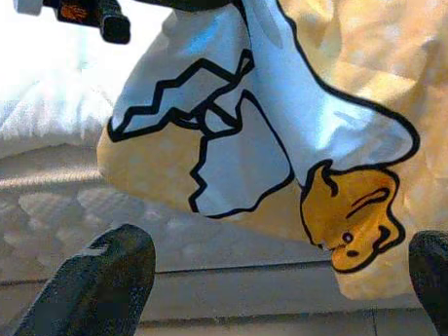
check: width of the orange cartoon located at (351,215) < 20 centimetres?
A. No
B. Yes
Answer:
B. Yes
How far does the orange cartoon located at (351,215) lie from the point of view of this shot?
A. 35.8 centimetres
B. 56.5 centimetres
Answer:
A. 35.8 centimetres
